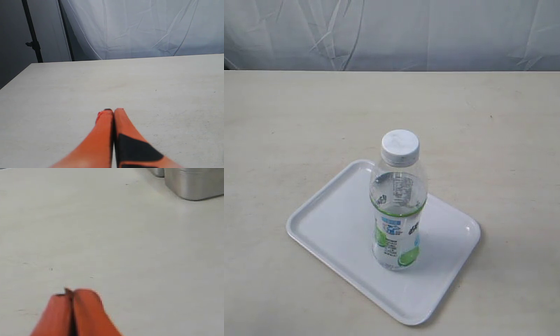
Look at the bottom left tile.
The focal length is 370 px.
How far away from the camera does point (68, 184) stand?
56.8cm

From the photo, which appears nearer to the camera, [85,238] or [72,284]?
[72,284]

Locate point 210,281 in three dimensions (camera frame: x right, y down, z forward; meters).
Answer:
(0.097, 0.029, 0.384)

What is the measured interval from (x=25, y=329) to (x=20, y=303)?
0.116 feet

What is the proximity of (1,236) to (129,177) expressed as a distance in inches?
8.86

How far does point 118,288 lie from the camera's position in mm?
381

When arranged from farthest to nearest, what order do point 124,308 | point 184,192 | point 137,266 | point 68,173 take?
point 68,173 → point 184,192 → point 137,266 → point 124,308

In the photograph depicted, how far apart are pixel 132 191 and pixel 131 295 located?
0.21 metres

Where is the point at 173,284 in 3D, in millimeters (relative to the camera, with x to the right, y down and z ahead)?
(61, 32, 384)

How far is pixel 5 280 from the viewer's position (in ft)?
1.31

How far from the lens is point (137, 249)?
0.43 m

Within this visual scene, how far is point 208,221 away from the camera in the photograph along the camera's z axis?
467 mm

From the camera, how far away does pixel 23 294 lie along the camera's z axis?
38.0 cm

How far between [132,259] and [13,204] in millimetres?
219

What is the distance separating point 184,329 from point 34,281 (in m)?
0.16

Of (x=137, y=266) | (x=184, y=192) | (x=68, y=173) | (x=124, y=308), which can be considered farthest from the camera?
(x=68, y=173)

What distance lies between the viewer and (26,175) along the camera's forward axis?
605 millimetres

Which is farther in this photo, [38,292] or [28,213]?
[28,213]

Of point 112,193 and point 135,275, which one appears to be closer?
point 135,275

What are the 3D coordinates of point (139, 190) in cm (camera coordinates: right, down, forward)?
(4.0, -9.1, 54.0)

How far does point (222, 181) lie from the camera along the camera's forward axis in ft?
1.61

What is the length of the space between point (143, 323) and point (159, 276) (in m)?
0.07

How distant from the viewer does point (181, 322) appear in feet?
1.14
